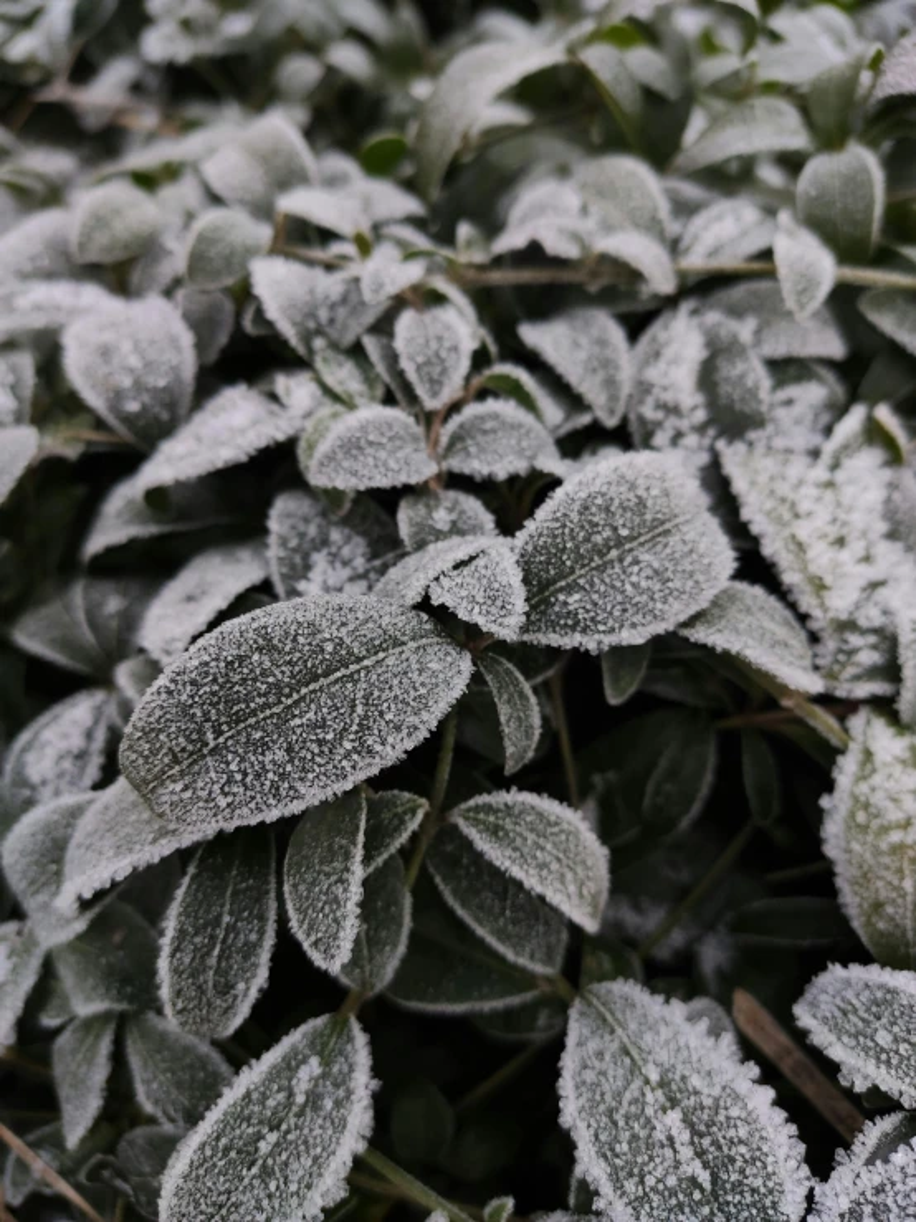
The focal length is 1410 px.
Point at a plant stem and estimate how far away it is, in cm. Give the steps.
Pixel: (434, 797)
Edges: (410, 890), (457, 710)
Apparent size = sqrt((457 - 410)**2 + (890 - 710)**2) = 186 px
Actual size ~ 2.2 cm
Depth = focal length * actual size / apparent size = 1410 * 2.2 / 186 = 16.7 cm
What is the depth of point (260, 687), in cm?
15.1
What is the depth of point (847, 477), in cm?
18.2
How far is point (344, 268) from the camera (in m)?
0.198
